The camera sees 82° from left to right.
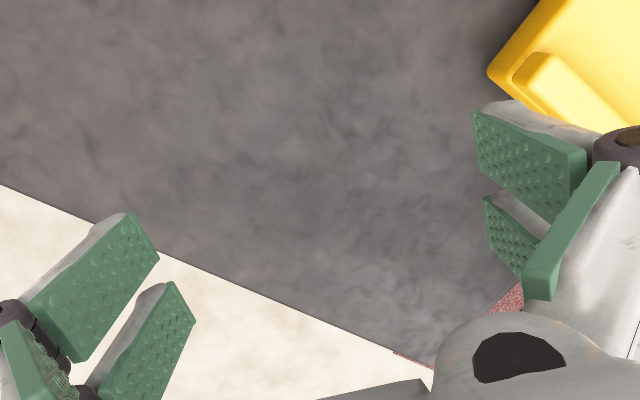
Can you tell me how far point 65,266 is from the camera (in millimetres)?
96

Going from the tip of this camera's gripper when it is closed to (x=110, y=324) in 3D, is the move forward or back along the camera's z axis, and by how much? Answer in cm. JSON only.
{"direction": "back", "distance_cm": 2.7}

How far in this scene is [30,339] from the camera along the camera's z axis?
2.99 inches

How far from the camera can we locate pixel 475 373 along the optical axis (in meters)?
0.04

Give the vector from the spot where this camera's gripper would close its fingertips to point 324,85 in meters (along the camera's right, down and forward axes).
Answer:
(0.005, -0.115, 0.214)

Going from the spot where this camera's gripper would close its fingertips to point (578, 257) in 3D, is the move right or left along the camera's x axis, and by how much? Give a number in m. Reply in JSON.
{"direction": "right", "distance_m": 0.034}

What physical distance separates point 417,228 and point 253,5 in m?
0.28

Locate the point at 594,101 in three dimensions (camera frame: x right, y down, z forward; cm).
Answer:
(22.0, -7.9, 29.8)

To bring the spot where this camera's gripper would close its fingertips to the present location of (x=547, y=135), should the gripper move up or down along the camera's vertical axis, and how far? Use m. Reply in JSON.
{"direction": "up", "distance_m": 0.024}

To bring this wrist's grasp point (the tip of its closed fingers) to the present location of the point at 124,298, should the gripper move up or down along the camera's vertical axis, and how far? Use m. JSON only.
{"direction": "down", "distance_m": 0.019}

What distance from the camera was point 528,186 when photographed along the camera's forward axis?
0.09 metres

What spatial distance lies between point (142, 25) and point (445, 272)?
1.348ft

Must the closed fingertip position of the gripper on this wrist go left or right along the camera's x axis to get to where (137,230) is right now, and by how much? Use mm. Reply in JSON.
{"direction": "left", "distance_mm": 59}

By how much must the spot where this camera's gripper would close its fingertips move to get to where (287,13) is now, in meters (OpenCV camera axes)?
(-0.026, -0.166, 0.184)

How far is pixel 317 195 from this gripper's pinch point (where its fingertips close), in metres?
0.26

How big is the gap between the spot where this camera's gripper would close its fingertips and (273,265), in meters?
0.31

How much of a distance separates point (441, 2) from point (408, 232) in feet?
0.77

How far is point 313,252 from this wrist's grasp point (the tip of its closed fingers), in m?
0.30

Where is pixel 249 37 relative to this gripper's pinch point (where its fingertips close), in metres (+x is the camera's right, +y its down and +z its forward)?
(-0.059, -0.148, 0.189)

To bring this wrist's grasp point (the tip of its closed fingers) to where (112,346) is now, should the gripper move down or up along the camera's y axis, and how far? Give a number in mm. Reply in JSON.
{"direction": "down", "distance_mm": 34}
